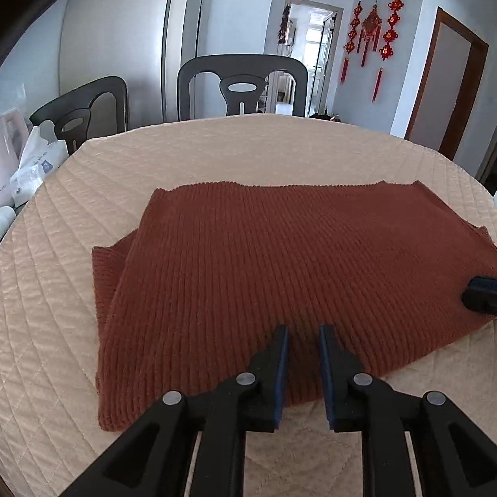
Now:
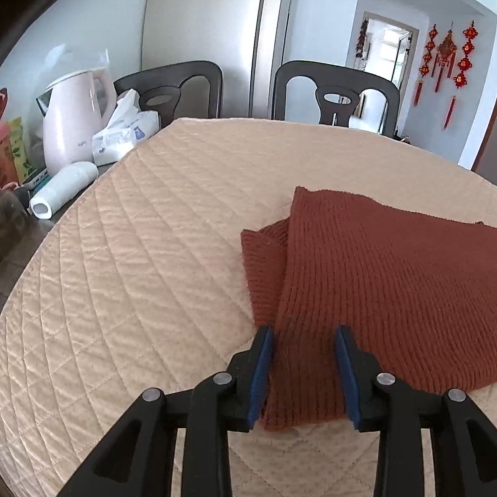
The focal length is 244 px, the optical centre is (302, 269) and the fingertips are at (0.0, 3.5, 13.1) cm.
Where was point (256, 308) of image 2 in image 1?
[100, 322]
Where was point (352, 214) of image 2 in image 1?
[211, 204]
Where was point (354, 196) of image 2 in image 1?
[216, 185]
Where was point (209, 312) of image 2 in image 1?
[74, 330]
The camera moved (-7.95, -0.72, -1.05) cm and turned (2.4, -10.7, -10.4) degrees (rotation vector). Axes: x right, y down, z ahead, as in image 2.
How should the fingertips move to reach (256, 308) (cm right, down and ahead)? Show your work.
In image 1: (100, 322)
Lens distortion: too large to triangulate
Depth by eye ≈ 13.6 cm
Right of the camera = (x - centre x) * depth / focal length = (256 - 302) * 13.6 / 244 = -2.6 cm
Down from the camera = (y - centre y) * depth / focal length = (308 - 269) * 13.6 / 244 = 2.2 cm
Offset = (right, down, depth) - fingertips = (-2.6, 2.2, 13.6) - (0.0, 3.5, 13.1) = (-2.6, -1.3, 0.5) cm
If I closed now, would that point be between the fingertips? maybe
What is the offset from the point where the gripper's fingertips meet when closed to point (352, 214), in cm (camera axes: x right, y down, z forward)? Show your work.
In image 1: (211, 204)
Lens distortion: too large to triangulate
Depth by eye ≈ 21.1 cm
Right of the camera ≈ 4.5 cm
Down from the camera ≈ -4.9 cm
Offset = (right, down, depth) - fingertips = (4.5, -4.9, 21.1) - (0.0, 3.5, 13.1) = (4.5, -8.4, 8.0) cm
If I closed now, would that point be between the fingertips? no
